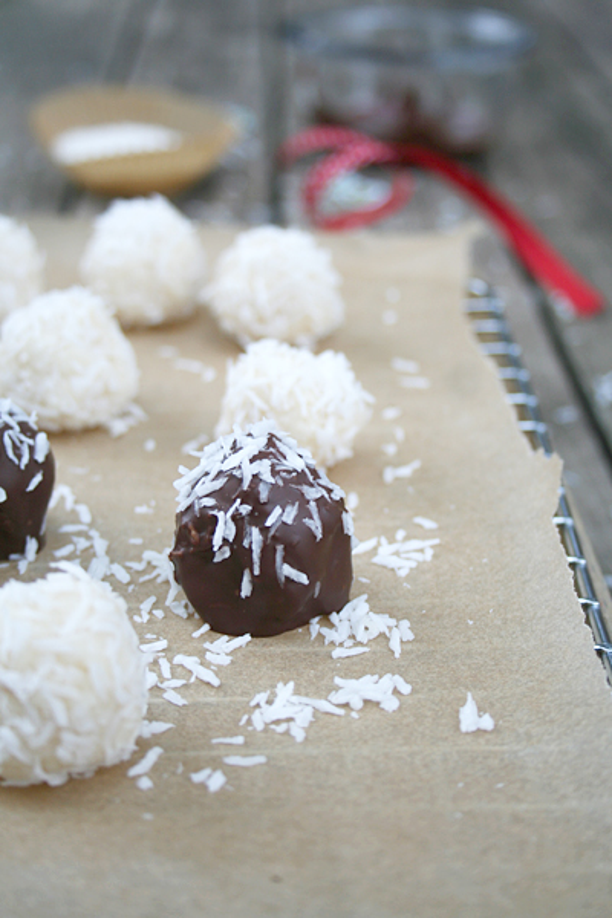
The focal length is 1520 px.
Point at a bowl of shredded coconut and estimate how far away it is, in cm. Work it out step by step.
Position in the image: (132, 138)
Edge pixels: (32, 130), (233, 143)
Size in pixels = √((233 - 32)² + (143 - 130)²) = 201 px
Real size ≈ 6.4 cm
Distance = focal length · real size / size in pixels = 1520 · 6.4 / 201 = 48.4 cm
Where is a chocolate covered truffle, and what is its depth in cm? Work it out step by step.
Position in the image: (260, 536)
Edge pixels: (240, 432), (279, 632)
Size in pixels = √((279 - 240)² + (632 - 432)²) = 204 px
Real size ≈ 3.8 cm
Distance = focal length · real size / size in pixels = 1520 · 3.8 / 204 = 28.3 cm
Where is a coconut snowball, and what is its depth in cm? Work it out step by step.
Position in the image: (297, 397)
Edge pixels: (227, 374), (366, 421)
Size in pixels = √((366 - 227)² + (421 - 374)²) = 147 px
Real size ≈ 3.2 cm
Distance = focal length · real size / size in pixels = 1520 · 3.2 / 147 = 33.1 cm
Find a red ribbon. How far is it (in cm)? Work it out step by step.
Position in the image: (400, 195)
Edge pixels: (292, 136), (602, 299)
Size in pixels = √((602 - 292)² + (299 - 136)²) = 350 px
Real size ≈ 11.1 cm
Distance = focal length · real size / size in pixels = 1520 · 11.1 / 350 = 48.2 cm
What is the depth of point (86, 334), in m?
0.345
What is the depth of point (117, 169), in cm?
46.2
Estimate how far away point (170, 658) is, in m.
0.282
